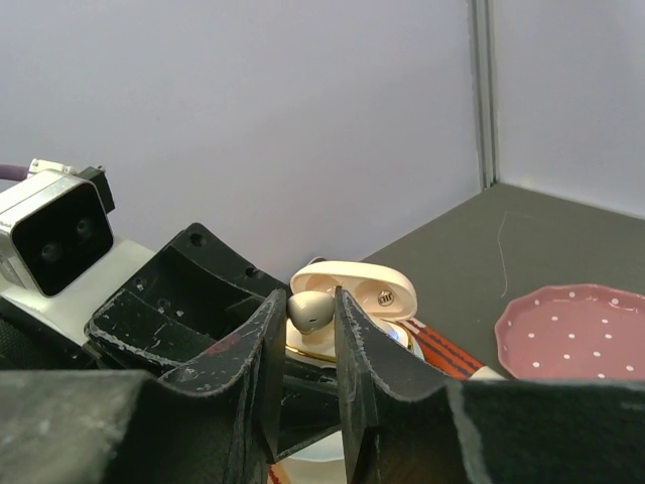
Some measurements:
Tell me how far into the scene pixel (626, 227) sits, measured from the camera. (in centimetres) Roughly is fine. roughly 60 centimetres
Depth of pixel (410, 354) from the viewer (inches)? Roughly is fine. roughly 4 inches
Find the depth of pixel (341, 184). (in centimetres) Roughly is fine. roughly 70 centimetres
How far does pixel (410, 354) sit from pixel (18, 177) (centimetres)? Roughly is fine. roughly 19 centimetres
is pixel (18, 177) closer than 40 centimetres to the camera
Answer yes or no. yes
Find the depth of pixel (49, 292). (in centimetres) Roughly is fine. roughly 17 centimetres
